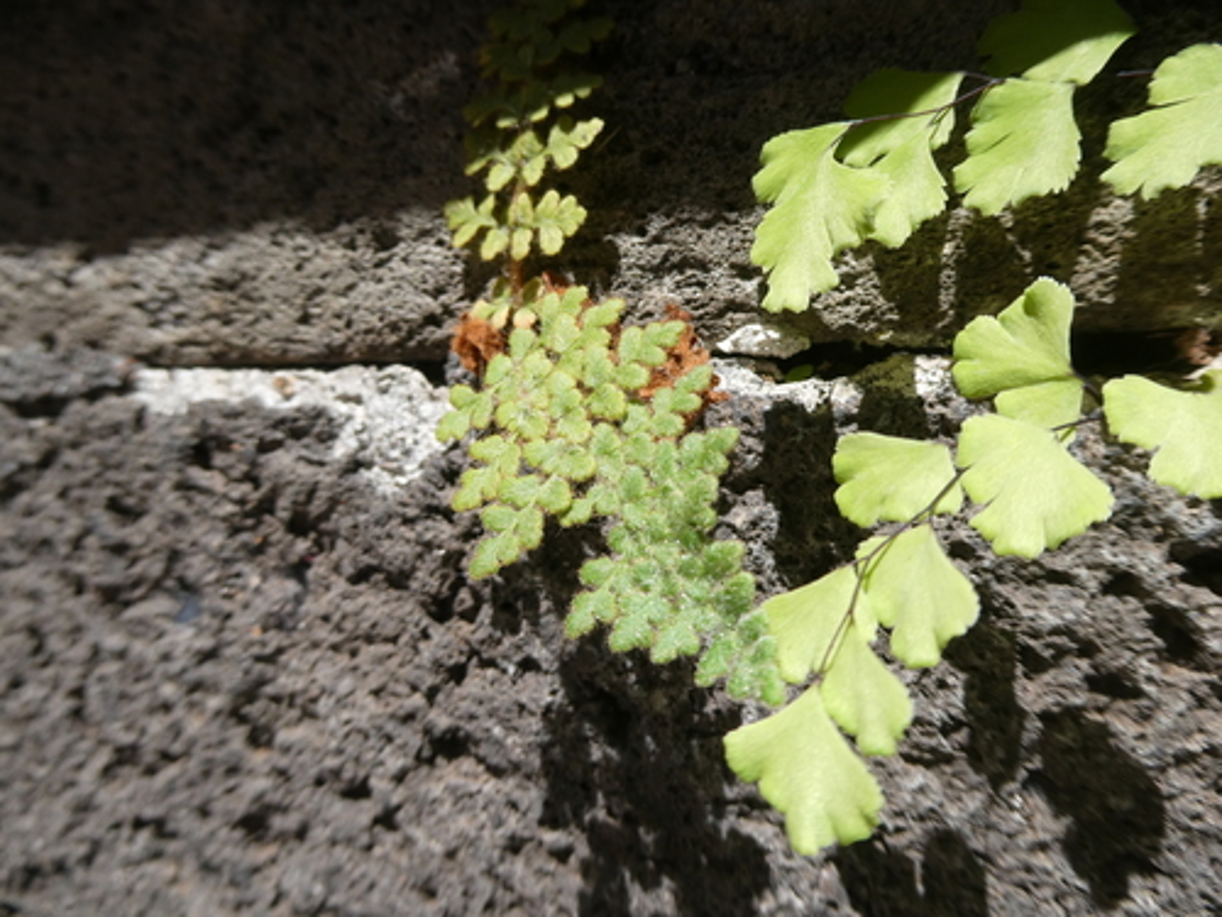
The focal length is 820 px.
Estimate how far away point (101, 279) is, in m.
0.11
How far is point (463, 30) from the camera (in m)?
0.10
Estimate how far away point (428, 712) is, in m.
0.11
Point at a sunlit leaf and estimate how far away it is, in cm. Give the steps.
Location: (810, 213)
Edges: (785, 309), (829, 125)
Apparent span = sqrt((829 - 785)^2 + (309 - 125)^2) = 189 px
Physical span ≈ 1.7 cm
Depth = focal length * physical span / apparent span = 820 * 1.7 / 189 = 7.4 cm
